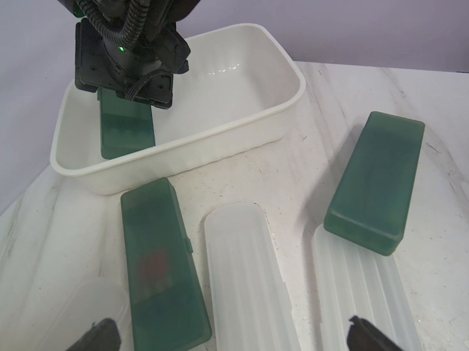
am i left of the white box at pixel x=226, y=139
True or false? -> false
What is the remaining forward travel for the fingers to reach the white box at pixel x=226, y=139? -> 25.3 centimetres or so.
